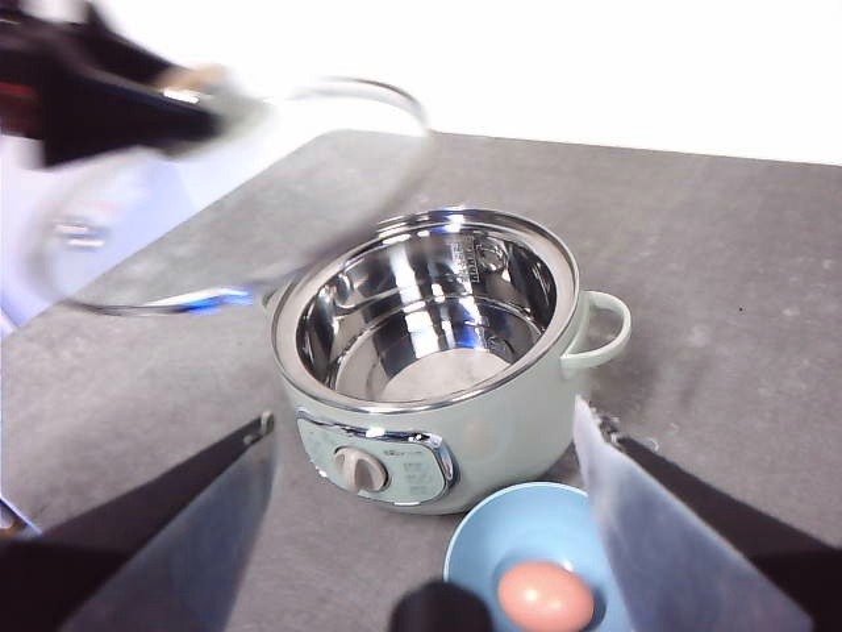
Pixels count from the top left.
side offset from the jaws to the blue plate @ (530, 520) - Right by 6.7 cm
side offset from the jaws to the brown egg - Right by 6.8 cm
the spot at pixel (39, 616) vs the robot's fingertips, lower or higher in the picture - Lower
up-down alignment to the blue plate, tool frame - Down by 20.1 cm
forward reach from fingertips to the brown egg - 15.5 cm
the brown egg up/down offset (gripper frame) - Down by 21.4 cm
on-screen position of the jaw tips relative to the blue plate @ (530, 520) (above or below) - Above
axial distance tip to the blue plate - 20.6 cm
